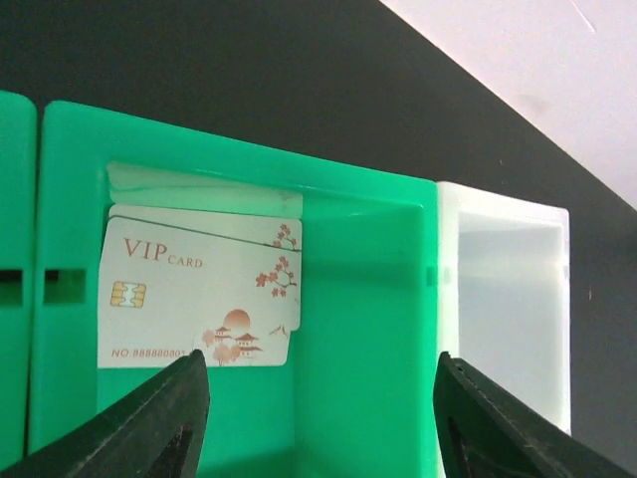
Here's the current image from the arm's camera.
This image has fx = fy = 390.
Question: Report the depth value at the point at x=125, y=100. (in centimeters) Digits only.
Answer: 15.1

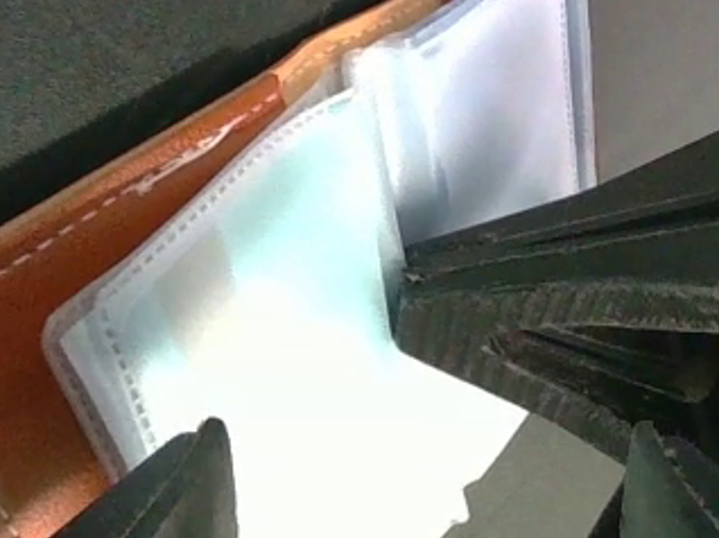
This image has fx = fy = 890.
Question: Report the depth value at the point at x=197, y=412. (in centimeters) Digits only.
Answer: 11.7

